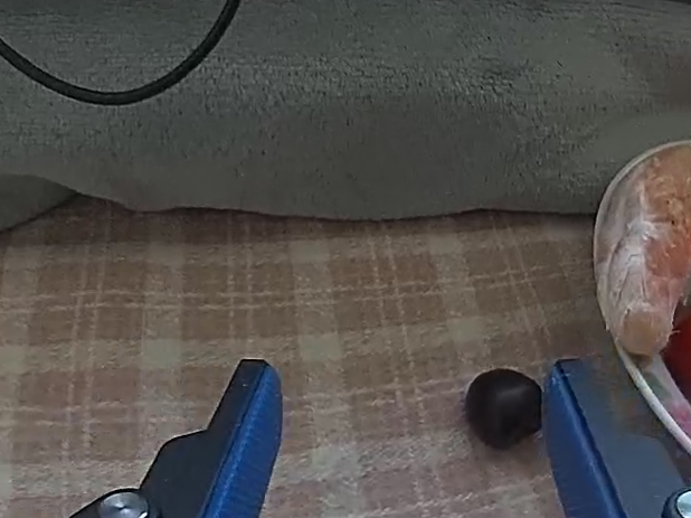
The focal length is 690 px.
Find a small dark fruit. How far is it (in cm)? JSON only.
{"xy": [503, 402], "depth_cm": 18.8}
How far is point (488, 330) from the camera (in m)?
0.225
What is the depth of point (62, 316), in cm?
18.9
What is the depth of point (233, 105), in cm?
19.8
